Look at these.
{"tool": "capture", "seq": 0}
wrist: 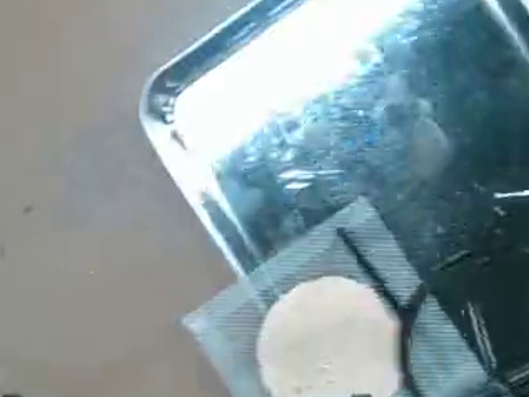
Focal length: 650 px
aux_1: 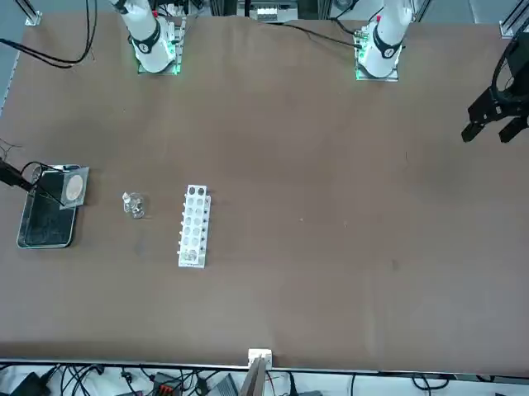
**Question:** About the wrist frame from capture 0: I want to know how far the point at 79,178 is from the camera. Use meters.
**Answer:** ~0.398 m

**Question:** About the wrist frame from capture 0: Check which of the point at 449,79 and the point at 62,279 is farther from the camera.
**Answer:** the point at 62,279

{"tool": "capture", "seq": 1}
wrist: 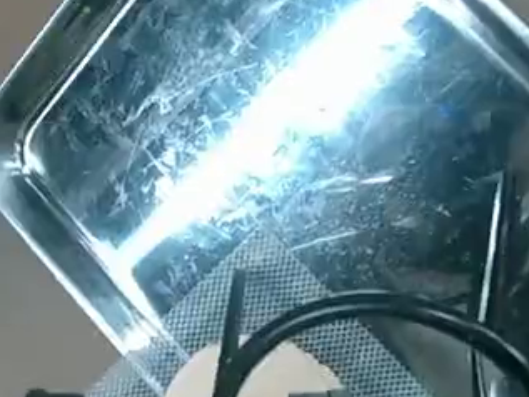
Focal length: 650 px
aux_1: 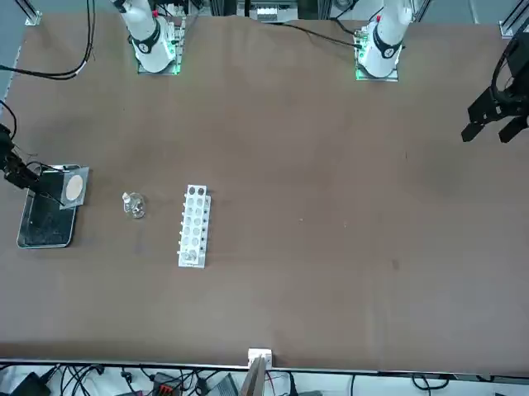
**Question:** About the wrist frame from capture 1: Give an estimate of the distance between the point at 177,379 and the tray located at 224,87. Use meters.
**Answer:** ~0.125 m

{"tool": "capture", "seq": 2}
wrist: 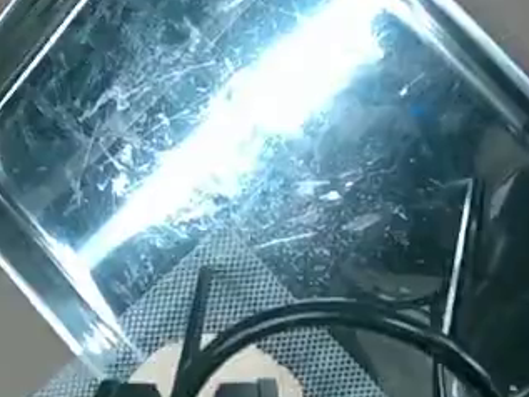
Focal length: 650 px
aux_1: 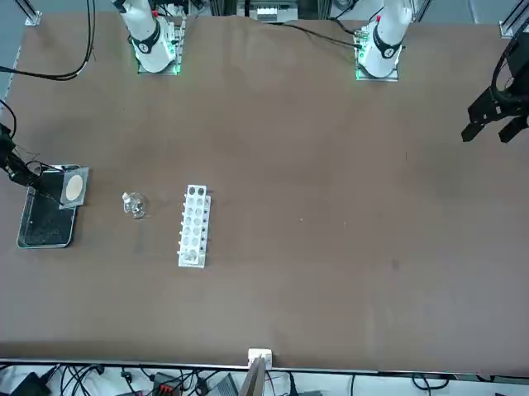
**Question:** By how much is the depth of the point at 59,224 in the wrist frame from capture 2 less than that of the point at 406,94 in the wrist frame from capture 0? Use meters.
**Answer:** 0.068 m

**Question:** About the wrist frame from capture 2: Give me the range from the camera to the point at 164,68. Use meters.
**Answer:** ~0.267 m

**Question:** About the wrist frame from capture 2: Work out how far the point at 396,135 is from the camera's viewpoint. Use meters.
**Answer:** ~0.248 m

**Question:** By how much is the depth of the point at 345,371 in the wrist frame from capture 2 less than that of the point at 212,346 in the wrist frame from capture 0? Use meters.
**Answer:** 0.095 m

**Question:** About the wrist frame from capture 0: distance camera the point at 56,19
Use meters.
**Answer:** ~0.389 m

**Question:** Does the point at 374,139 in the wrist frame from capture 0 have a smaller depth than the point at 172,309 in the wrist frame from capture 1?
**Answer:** no

